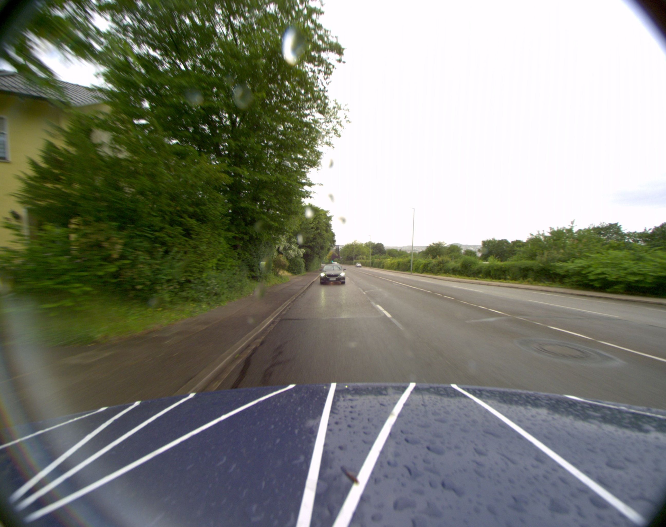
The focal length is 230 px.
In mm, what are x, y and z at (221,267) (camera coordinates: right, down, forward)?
(-4160, 57, 8592)

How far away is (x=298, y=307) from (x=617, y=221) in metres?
98.4

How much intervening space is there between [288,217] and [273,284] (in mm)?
4735

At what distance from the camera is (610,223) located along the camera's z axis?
213 ft

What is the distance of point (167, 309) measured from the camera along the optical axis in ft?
19.7

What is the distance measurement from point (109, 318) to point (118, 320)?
0.25 meters

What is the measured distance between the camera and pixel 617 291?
12.3 meters

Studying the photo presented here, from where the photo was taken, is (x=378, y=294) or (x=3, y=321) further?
(x=378, y=294)

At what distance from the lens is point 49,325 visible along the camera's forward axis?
170 inches

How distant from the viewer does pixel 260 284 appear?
13.1 metres

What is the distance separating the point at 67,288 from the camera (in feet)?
15.1

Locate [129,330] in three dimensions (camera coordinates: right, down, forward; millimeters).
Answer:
(-4200, 1319, 4794)

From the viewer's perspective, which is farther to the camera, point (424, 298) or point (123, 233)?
point (424, 298)

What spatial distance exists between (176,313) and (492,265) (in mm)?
23691

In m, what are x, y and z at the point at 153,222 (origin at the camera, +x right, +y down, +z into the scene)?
(-4.28, -1.03, 5.52)

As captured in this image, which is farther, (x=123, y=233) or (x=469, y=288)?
(x=469, y=288)

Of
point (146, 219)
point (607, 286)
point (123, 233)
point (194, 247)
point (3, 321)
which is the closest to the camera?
point (3, 321)

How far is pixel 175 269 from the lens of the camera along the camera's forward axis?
6.09 metres

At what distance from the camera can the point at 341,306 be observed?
29.2 ft

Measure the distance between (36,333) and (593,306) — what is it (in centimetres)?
1480

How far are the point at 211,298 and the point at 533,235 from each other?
89.4 feet

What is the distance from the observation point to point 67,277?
467 centimetres

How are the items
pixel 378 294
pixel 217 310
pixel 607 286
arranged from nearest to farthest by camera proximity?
pixel 217 310 → pixel 378 294 → pixel 607 286
